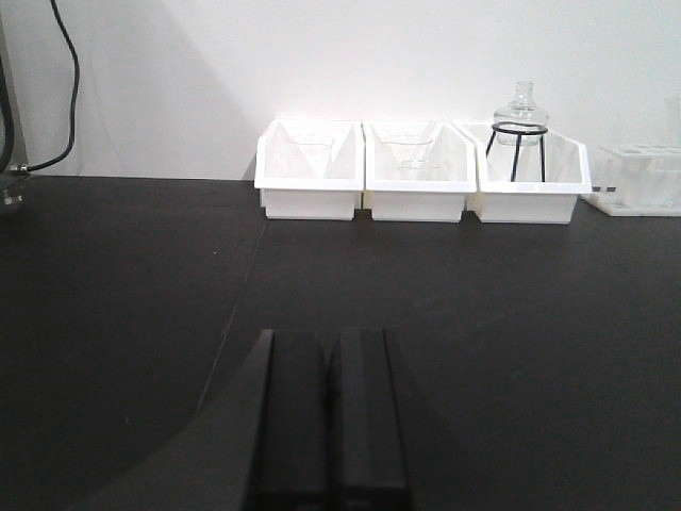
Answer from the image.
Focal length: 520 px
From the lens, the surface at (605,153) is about 33 in away.
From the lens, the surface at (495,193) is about 28 in away.
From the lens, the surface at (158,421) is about 14 in away.
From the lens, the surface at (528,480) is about 13 in away.
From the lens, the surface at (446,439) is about 3 in away.
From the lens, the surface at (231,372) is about 16 in away.
